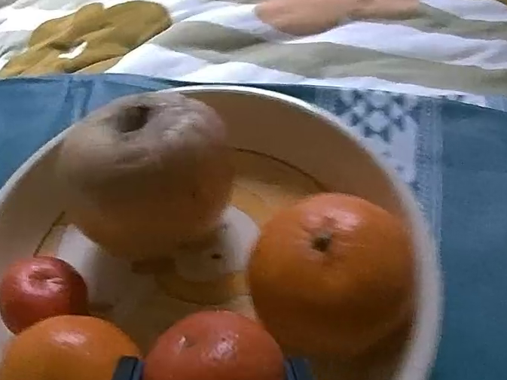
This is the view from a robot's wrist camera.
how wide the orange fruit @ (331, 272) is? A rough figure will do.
About 6 cm across.

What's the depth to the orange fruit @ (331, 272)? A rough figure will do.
14 cm from the camera.

